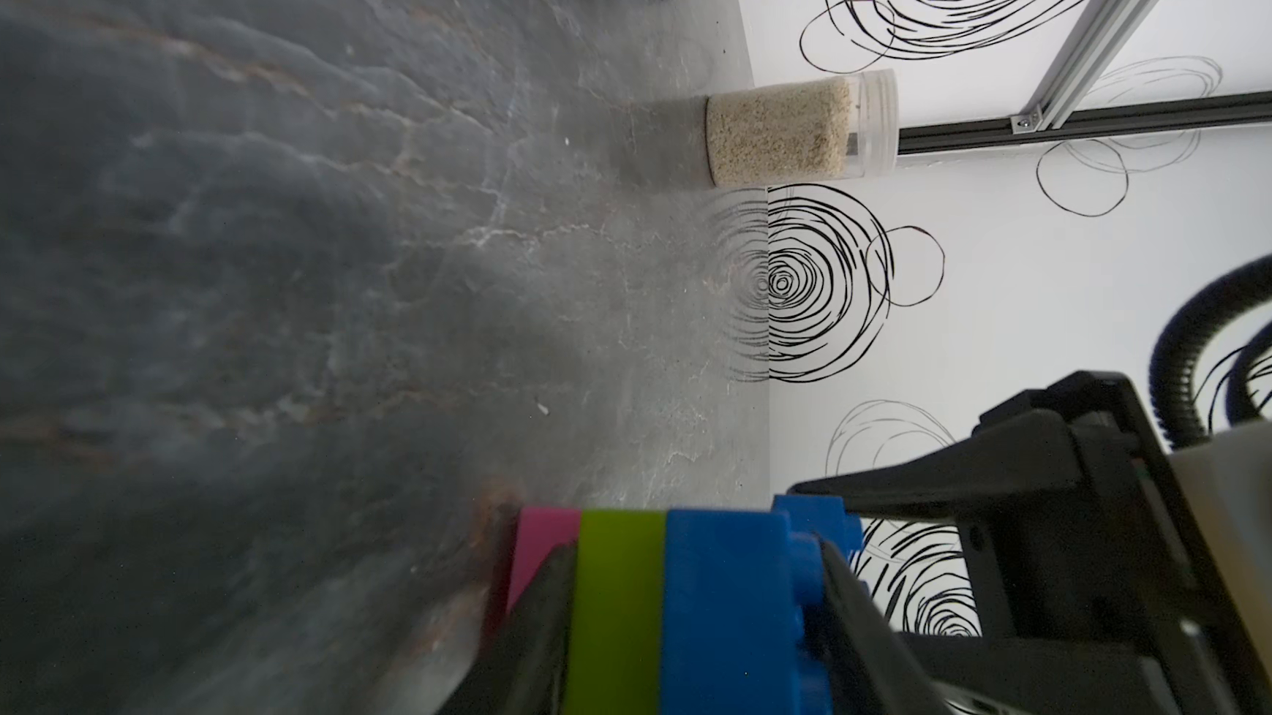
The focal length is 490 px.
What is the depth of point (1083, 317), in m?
0.678
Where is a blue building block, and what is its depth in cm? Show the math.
Location: (742, 577)
Edges: (663, 614), (801, 614)
Size in pixels = 801 − 663 = 138 px
True size ≈ 2.0 cm
Depth = focal length × true size / size in pixels = 490 × 2.0 / 138 = 7.1 cm
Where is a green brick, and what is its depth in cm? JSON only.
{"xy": [615, 623], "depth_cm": 8.0}
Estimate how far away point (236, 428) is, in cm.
6.1
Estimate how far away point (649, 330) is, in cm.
21.1
